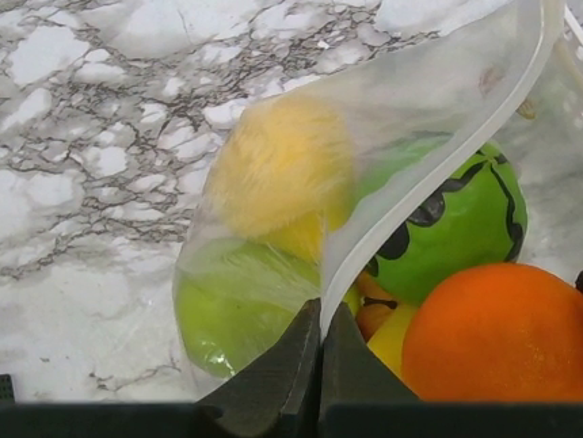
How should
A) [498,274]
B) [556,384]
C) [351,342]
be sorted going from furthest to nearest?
[498,274], [556,384], [351,342]

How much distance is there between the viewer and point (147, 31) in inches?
16.08

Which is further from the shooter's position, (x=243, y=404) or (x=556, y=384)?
(x=556, y=384)

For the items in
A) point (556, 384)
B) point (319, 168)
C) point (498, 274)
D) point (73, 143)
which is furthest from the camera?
point (73, 143)

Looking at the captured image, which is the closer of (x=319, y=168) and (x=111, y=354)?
(x=319, y=168)

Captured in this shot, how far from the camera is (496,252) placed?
20.5 centimetres

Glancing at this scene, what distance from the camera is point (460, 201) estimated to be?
199mm

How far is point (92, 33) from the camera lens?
0.41 m

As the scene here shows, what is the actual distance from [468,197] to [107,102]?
0.953 feet

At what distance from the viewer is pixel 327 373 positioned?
0.298 ft

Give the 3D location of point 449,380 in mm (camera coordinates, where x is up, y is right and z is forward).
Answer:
(-53, 51, 166)

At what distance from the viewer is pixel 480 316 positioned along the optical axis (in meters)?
0.17

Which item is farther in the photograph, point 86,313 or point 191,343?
point 86,313

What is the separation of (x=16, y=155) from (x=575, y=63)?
0.38 m

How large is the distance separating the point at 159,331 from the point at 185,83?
176 millimetres

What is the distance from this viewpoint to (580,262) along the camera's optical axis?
34.0cm

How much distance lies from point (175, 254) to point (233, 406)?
0.985ft

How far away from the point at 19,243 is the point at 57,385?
0.10 m

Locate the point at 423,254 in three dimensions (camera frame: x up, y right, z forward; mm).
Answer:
(-14, 52, 205)

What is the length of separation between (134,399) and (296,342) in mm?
279

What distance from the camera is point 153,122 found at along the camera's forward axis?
39.2 centimetres

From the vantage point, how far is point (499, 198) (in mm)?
202

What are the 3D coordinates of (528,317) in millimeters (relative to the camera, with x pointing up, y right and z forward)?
(-32, 78, 165)
